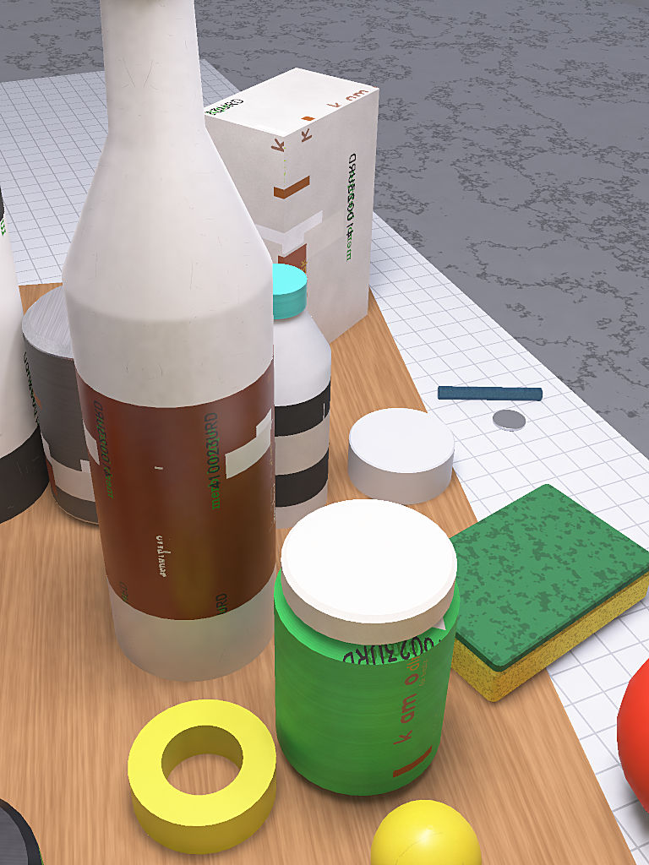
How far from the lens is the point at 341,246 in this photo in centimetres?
64.6

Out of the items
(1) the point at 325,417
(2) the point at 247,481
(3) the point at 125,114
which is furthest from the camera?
(1) the point at 325,417

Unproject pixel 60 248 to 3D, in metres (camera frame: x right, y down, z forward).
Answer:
(-0.202, -0.141, 0.784)

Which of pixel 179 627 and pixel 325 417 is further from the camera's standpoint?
pixel 325 417

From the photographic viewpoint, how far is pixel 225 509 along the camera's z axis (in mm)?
401

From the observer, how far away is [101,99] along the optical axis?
1047 mm

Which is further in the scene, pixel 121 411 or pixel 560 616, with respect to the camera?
pixel 560 616

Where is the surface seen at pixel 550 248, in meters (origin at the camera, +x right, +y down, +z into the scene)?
(0.481, -0.391, 2.180)

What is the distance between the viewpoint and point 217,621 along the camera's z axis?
1.428 ft

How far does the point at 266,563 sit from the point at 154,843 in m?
0.119

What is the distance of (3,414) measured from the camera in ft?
1.654

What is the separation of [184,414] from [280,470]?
150mm

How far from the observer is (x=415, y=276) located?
0.760 m

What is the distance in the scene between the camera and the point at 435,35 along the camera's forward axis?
11.162 feet

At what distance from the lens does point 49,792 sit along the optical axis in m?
0.409

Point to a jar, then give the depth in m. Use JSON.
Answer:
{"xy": [363, 644], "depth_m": 0.358}

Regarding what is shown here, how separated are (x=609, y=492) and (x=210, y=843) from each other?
29.6 centimetres

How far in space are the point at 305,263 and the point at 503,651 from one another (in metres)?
0.279
